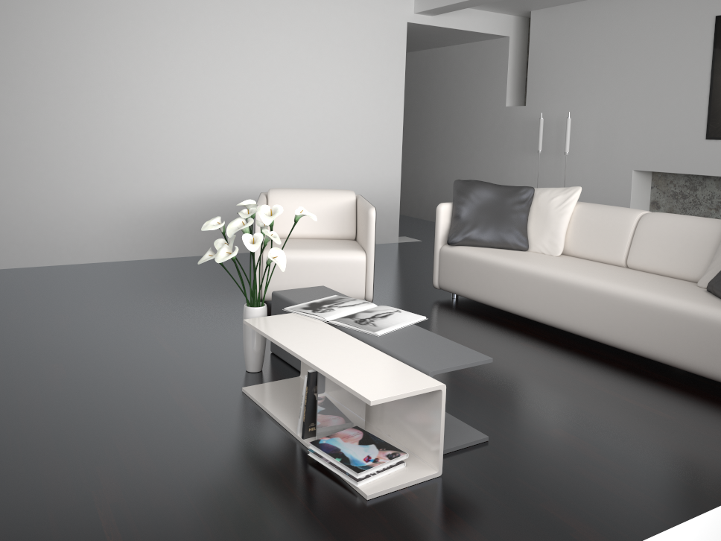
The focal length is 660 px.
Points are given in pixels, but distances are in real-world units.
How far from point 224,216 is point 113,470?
12.5 feet

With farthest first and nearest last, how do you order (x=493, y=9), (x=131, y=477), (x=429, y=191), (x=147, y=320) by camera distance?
(x=429, y=191) → (x=493, y=9) → (x=147, y=320) → (x=131, y=477)

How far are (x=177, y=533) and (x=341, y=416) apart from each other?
733 mm

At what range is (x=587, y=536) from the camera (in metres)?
1.96

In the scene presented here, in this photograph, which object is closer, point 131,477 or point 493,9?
point 131,477

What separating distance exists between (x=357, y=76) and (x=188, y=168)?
189cm

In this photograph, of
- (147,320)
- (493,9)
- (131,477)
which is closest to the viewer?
(131,477)

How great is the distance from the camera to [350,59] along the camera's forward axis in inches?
243

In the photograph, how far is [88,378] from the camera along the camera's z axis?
297cm

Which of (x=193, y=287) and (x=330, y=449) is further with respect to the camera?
(x=193, y=287)

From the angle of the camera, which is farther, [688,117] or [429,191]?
[429,191]

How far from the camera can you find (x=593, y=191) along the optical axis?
6.38 metres

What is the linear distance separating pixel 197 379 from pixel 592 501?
170cm

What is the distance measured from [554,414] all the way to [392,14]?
15.6 feet

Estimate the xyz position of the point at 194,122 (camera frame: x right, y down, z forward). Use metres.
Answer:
(-1.43, -1.27, 5.53)

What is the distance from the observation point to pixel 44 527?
6.27ft

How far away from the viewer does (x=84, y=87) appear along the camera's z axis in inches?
198

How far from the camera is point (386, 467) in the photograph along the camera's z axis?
87.9 inches

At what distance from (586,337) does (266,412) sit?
6.11ft

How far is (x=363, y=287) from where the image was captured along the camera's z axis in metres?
4.17

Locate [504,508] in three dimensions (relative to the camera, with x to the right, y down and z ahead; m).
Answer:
(0.44, 0.72, 2.09)

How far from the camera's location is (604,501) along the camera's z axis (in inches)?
84.7

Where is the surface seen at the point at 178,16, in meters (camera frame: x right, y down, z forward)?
(-1.52, -2.12, 5.28)
